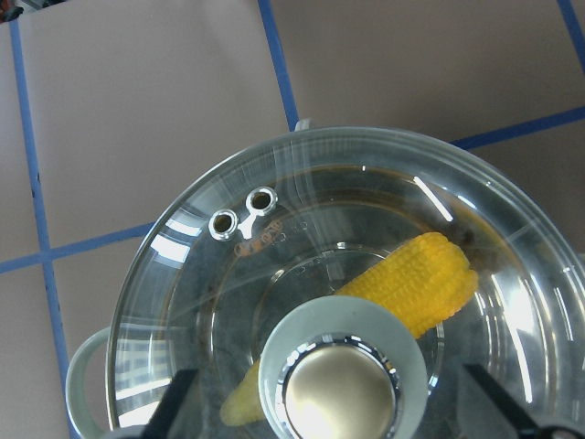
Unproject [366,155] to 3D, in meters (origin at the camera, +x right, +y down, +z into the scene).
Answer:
(0.037, -0.033, 0.228)

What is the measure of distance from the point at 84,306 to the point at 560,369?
0.352 m

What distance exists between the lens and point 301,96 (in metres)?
0.363

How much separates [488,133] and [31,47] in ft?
1.402

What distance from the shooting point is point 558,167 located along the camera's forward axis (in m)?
0.328

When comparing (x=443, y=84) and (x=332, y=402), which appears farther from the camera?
(x=443, y=84)

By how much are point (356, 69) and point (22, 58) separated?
1.053 feet

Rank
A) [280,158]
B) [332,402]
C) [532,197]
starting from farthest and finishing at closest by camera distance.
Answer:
[532,197] > [280,158] > [332,402]

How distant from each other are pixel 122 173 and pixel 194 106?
88 millimetres

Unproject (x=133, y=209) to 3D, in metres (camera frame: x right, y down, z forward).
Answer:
(-0.144, -0.006, 0.370)

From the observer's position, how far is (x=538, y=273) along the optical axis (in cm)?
20.9

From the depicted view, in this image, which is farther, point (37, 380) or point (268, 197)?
point (37, 380)

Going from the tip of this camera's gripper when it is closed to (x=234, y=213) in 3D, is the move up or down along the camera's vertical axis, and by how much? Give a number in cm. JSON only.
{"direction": "up", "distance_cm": 6.2}

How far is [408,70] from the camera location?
0.353m

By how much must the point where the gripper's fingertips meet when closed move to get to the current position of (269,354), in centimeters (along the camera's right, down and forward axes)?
(-2.2, -0.5, 0.9)

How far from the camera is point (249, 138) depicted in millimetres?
365

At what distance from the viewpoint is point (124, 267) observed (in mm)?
365

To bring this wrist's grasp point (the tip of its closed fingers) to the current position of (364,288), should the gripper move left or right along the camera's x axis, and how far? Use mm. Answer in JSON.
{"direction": "right", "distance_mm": 29}

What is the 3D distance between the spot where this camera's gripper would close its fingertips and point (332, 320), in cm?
2.1

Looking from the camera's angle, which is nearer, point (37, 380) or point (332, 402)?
point (332, 402)

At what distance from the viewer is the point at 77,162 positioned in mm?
383

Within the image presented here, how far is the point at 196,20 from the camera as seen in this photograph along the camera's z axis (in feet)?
1.262

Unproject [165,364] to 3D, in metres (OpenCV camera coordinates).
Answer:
(-0.074, 0.083, 0.236)

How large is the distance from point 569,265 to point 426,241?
0.245 feet

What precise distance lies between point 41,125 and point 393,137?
341 mm

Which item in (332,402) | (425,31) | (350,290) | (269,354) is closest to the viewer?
(332,402)

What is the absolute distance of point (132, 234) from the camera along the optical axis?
14.47 inches
